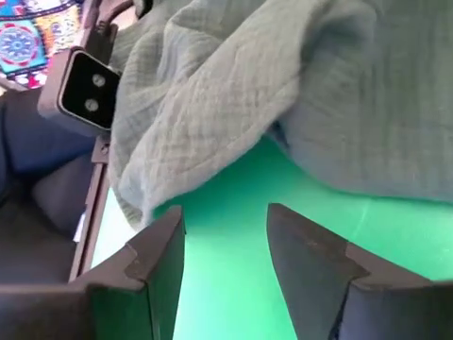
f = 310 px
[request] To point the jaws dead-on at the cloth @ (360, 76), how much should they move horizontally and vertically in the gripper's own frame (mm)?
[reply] You'd move 61 millimeters right and 47 millimeters up.
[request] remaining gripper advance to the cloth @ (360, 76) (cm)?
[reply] Around 4.1 centimeters forward.
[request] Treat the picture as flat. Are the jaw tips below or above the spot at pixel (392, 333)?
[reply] The jaw tips appear above the spot at pixel (392, 333) in the picture.
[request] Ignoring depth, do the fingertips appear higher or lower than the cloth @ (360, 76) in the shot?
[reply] In the shot, the fingertips appear lower than the cloth @ (360, 76).
